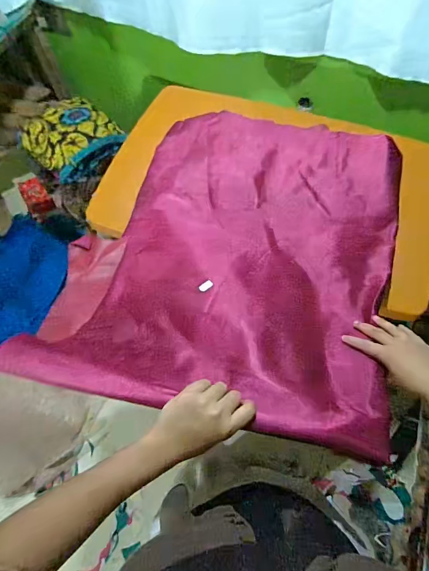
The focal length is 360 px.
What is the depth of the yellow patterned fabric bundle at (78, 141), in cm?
113.3
